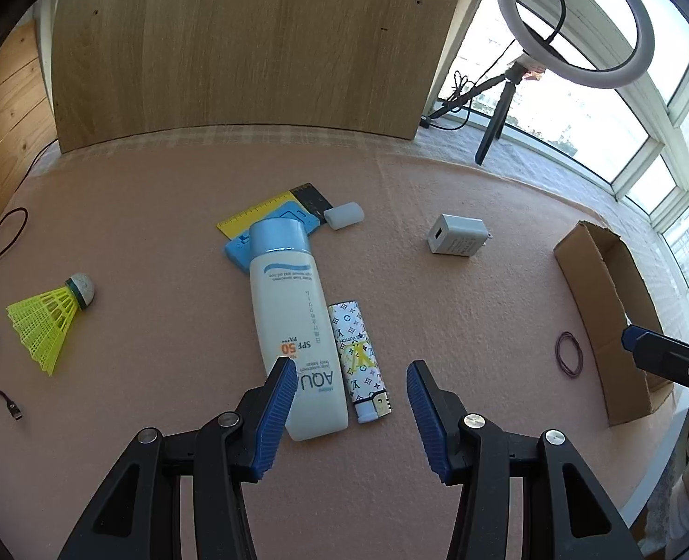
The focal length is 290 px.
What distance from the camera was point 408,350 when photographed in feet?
0.651

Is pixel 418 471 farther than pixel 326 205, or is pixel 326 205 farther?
pixel 326 205

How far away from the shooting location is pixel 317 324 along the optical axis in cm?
16.9

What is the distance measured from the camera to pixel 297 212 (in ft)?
0.779

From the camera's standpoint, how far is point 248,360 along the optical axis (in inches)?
6.74

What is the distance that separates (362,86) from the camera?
0.996ft

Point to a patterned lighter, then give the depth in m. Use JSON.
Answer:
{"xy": [360, 358], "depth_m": 0.177}

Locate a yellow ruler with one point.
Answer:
(253, 215)

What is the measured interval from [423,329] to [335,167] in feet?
0.636

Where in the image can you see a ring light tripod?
[498,108]

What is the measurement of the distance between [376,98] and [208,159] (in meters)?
0.223

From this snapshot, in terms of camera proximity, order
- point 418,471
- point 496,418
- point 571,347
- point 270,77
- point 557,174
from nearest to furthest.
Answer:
point 418,471 → point 496,418 → point 571,347 → point 270,77 → point 557,174

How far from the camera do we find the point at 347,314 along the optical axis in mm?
192

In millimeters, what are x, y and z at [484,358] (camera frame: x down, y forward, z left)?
(63, 207, -114)

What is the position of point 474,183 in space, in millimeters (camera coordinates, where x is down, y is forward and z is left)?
(-135, 347, -177)

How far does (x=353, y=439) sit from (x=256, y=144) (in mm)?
310

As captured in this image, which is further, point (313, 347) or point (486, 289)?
point (486, 289)

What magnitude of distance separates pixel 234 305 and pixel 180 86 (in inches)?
11.64

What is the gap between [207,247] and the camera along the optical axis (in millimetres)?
208

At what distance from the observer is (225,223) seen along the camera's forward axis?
8.81 inches

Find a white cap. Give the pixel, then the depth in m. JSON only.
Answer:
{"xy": [345, 215], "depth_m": 0.242}

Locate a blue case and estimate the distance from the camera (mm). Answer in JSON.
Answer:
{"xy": [299, 212], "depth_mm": 239}

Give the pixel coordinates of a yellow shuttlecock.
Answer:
(48, 316)
